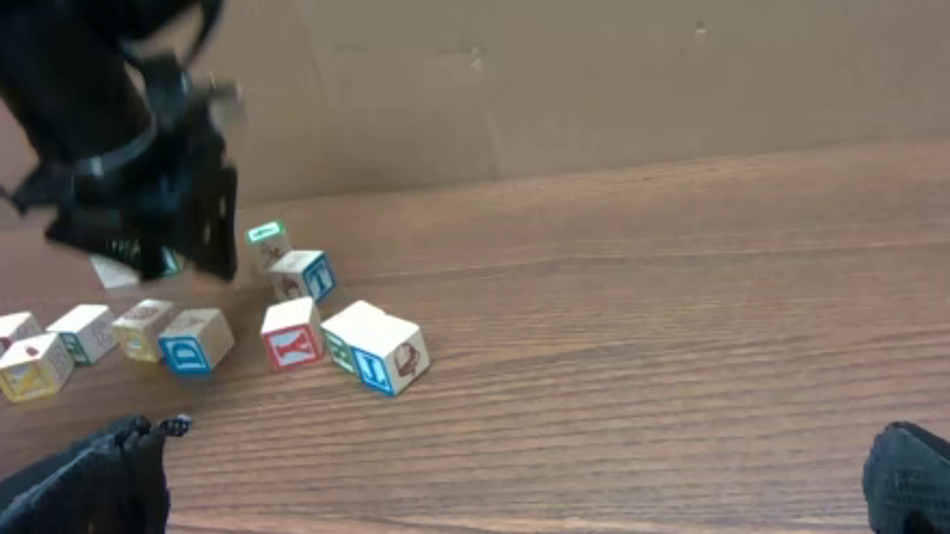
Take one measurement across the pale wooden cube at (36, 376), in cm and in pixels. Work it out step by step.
Real size ~ 3.9 cm
Edges: (24, 342), (44, 397)
Apparent size = sqrt((44 - 24)**2 + (397 - 342)**2) = 59 px
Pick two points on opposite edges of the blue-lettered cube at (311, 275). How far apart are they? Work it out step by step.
Real size ~ 4.4 cm
Edges: (271, 277), (334, 274)
Apparent size = sqrt((334 - 271)**2 + (277 - 274)**2) = 63 px
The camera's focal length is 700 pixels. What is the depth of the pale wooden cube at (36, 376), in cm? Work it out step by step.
Distance = focal length * real size / apparent size = 700 * 3.9 / 59 = 46.3 cm
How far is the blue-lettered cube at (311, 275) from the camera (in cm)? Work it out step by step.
Distance = focal length * real size / apparent size = 700 * 4.4 / 63 = 48.9 cm
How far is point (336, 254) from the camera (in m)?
0.577
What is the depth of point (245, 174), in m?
0.711
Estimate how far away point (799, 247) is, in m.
0.461
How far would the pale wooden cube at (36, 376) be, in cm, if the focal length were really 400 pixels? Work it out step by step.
Distance = focal length * real size / apparent size = 400 * 3.9 / 59 = 26.4 cm
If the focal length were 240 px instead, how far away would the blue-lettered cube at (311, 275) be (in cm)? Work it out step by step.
Distance = focal length * real size / apparent size = 240 * 4.4 / 63 = 16.8 cm
